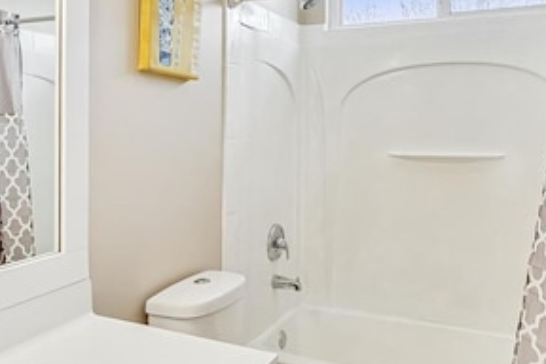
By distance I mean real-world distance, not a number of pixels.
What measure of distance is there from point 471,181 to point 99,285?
6.29 ft

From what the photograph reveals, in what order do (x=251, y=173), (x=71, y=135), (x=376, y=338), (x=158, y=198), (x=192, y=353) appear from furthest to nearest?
(x=376, y=338) > (x=251, y=173) > (x=158, y=198) > (x=71, y=135) > (x=192, y=353)

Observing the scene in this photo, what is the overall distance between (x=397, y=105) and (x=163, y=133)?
4.84 feet

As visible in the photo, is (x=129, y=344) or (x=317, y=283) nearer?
(x=129, y=344)

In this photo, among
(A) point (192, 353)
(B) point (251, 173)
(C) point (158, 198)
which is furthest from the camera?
(B) point (251, 173)

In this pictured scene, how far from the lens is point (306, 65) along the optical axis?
2918mm

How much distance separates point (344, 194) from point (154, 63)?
5.13ft

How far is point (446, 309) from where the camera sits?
2.67 meters

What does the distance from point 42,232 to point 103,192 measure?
0.23 m

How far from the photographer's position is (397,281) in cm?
278

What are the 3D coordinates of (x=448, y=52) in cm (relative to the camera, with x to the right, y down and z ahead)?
(88, -65, 260)

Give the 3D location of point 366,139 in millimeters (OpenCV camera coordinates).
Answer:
(509, -231, 2825)

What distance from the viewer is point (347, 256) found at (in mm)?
2880

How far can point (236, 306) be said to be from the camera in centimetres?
179

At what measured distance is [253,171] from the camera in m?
2.35

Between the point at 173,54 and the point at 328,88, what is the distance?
1361mm

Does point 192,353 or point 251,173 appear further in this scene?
point 251,173

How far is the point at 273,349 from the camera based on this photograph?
7.85ft

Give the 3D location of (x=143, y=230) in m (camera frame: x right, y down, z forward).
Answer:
(-0.41, 0.15, 1.62)

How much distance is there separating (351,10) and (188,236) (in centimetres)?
175

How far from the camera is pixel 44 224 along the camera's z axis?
4.17 ft

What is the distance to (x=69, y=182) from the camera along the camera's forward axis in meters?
1.32

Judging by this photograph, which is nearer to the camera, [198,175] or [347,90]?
[198,175]
